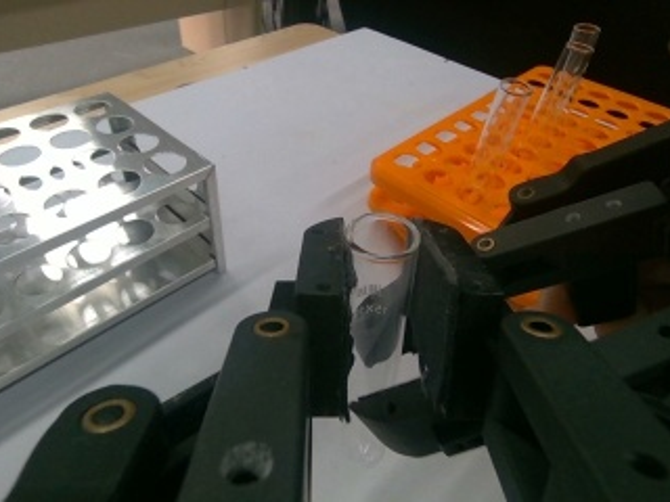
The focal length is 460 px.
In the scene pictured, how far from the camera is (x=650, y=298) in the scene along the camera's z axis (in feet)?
0.45

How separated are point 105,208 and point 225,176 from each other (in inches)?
5.82

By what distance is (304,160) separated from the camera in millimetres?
356

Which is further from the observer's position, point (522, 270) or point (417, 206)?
point (417, 206)

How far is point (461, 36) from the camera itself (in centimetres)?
112.2

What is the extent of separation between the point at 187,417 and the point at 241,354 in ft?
0.04

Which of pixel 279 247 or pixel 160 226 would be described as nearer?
pixel 160 226

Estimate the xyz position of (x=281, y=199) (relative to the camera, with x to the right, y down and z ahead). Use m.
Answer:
(-0.037, -0.036, 0.319)

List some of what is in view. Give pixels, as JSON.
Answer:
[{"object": "glass test tube", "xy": [375, 287]}]

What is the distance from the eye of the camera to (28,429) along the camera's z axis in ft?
0.63

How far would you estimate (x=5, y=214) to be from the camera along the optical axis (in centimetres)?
18.1

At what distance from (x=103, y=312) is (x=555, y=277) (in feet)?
0.64

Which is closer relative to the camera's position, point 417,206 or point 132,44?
point 417,206

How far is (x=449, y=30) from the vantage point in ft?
3.76

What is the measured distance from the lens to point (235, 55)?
0.54 m

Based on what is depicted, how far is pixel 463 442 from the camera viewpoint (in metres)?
0.10

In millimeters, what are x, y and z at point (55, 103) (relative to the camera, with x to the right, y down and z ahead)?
(-266, -141, 428)

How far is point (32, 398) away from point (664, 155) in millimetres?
258
